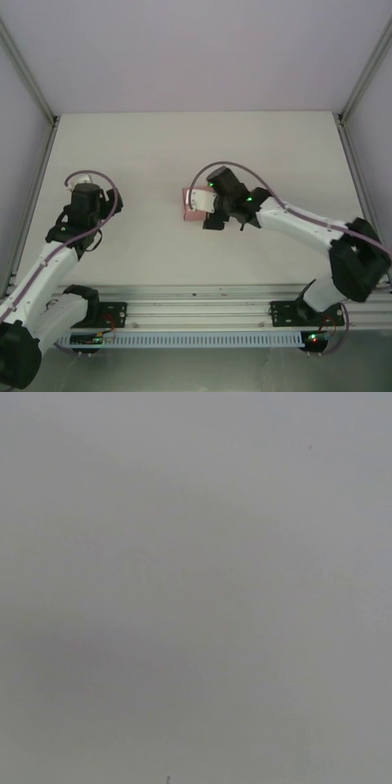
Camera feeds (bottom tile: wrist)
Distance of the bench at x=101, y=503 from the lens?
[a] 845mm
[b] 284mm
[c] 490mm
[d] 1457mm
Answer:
b
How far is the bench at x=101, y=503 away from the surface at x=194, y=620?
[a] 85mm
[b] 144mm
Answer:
a
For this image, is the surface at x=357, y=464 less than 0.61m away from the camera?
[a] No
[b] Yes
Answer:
b
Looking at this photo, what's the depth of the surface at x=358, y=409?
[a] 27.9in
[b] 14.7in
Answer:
b
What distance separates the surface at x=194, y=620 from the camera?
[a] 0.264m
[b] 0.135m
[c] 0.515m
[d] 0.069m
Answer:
a
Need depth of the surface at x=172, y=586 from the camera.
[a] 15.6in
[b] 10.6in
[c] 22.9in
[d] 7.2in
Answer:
b
